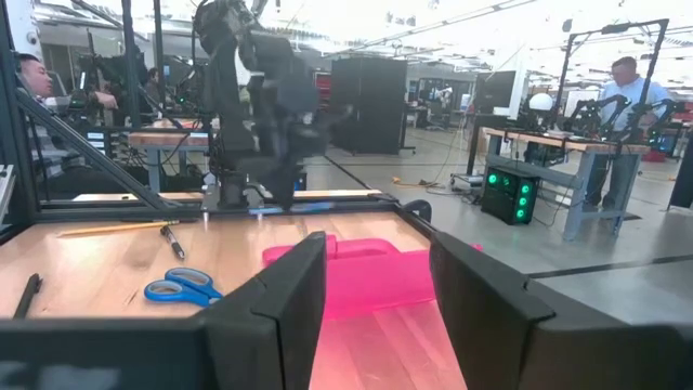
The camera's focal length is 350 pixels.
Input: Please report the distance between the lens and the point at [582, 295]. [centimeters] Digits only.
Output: 234.9
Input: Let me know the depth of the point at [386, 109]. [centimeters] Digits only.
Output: 518.4
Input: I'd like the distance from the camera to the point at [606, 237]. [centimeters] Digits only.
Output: 341.5
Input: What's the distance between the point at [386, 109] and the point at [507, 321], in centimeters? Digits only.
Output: 530.5
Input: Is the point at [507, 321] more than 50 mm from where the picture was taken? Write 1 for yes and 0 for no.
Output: 1
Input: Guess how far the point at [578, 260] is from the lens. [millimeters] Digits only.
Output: 2847
